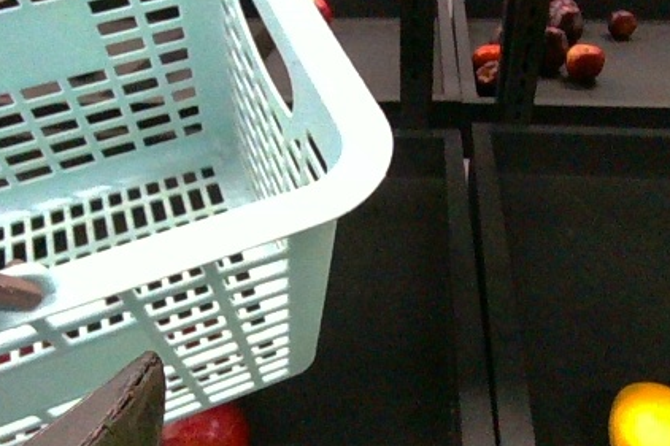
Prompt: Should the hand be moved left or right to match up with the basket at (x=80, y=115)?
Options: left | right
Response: left

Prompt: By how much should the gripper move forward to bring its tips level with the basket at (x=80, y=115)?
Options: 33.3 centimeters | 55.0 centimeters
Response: 33.3 centimeters

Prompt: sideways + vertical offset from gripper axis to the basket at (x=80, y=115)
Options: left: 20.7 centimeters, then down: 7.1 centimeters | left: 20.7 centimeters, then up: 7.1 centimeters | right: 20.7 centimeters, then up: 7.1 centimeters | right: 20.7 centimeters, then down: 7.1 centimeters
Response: left: 20.7 centimeters, then down: 7.1 centimeters

